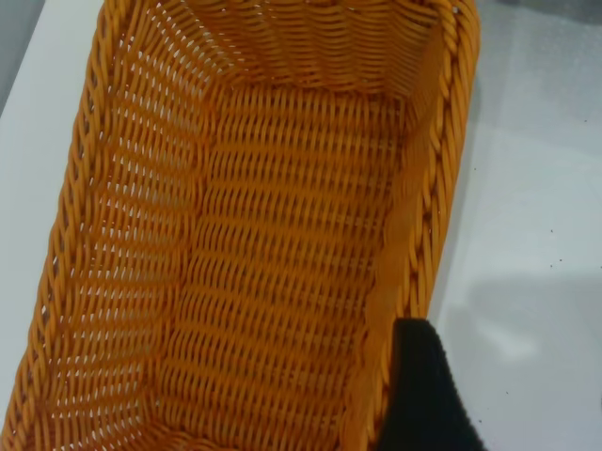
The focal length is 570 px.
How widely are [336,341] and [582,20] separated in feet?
0.670

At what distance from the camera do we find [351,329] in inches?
11.91

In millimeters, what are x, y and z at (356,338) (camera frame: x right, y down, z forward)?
(26, 56, 301)

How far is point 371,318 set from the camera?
0.949 feet

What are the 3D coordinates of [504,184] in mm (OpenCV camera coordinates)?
(100, -24, 294)

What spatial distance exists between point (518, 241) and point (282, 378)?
14.3 cm

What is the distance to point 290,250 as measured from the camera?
32.2 centimetres

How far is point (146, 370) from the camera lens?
332mm

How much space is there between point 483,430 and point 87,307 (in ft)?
0.675

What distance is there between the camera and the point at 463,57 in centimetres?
21.9

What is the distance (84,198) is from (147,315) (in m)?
0.083

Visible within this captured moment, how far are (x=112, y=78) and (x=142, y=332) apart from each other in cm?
13.8

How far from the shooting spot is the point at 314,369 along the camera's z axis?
0.311 meters

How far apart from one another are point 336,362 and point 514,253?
107mm

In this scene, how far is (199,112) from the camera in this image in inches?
13.21

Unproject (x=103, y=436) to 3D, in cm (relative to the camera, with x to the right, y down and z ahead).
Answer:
(-10.7, 10.8, 30.6)

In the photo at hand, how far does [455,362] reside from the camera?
0.297 m

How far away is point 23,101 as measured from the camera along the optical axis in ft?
1.345
